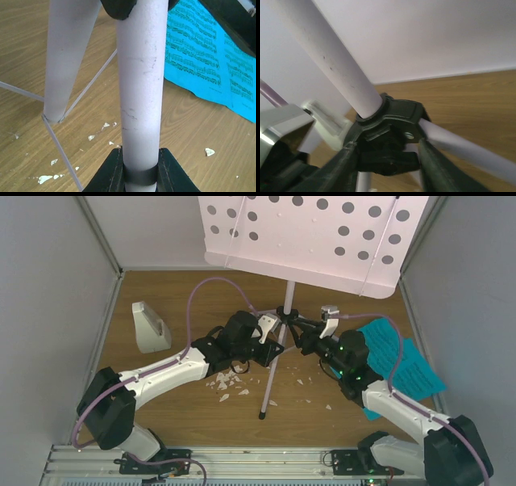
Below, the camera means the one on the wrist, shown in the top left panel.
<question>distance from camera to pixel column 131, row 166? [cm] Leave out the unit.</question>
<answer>7.4</answer>
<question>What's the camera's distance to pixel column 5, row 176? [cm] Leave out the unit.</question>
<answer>21.9</answer>
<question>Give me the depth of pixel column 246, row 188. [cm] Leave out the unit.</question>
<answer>31.6</answer>
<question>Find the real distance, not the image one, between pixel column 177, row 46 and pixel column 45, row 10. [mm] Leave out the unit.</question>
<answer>221</answer>
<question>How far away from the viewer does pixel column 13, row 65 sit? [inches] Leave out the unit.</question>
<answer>10.3</answer>
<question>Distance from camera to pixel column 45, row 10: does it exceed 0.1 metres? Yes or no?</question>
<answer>Yes</answer>
